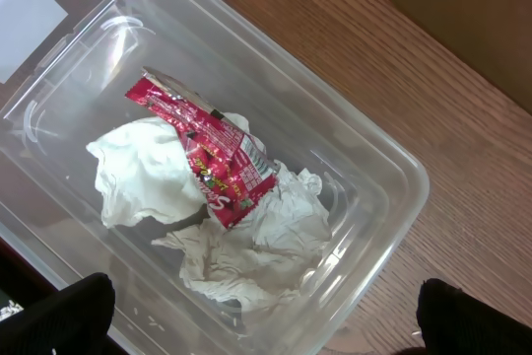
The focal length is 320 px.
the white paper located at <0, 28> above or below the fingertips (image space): above
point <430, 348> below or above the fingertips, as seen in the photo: below
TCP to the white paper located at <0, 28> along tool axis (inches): 8
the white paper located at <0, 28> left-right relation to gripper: left
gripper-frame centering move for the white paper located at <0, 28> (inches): 8 left and 3 up
